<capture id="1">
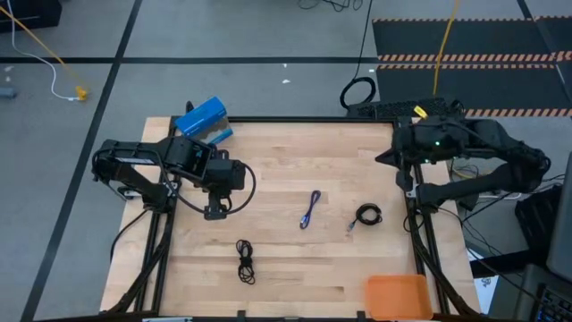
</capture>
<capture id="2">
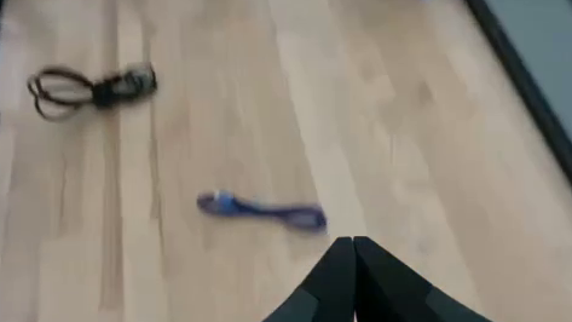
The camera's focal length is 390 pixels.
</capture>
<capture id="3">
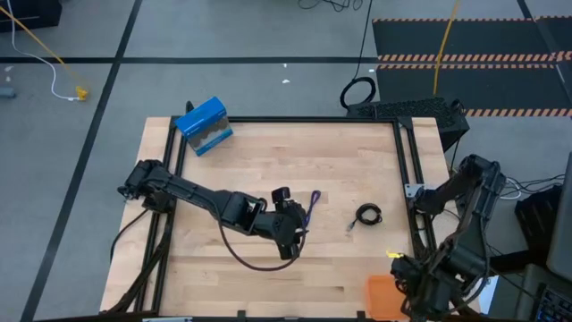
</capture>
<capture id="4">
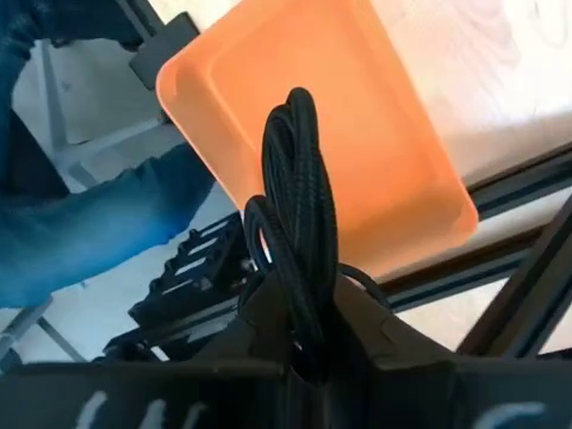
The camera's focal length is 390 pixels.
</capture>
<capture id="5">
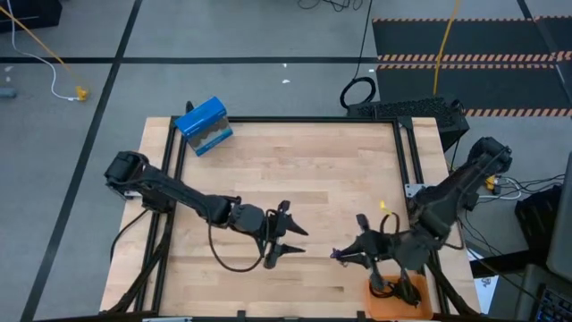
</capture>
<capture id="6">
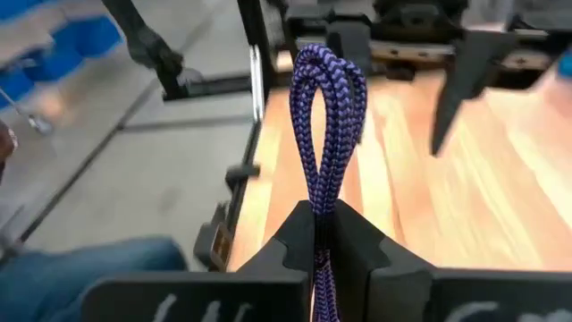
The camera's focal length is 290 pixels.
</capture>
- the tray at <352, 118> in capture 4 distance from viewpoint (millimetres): 276
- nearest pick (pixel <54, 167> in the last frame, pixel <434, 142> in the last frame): pixel <434, 142> in the last frame
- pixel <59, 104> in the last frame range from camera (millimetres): 2884
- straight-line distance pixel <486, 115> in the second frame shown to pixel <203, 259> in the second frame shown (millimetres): 391
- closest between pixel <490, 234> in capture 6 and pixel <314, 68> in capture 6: pixel <314, 68> in capture 6
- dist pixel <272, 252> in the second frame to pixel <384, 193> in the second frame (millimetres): 148
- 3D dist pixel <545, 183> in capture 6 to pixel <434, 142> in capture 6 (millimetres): 303
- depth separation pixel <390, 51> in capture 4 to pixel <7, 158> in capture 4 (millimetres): 372
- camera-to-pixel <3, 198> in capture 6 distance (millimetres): 1937
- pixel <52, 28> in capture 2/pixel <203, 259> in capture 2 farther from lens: pixel <52, 28> in capture 2
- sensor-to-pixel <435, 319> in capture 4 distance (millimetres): 327
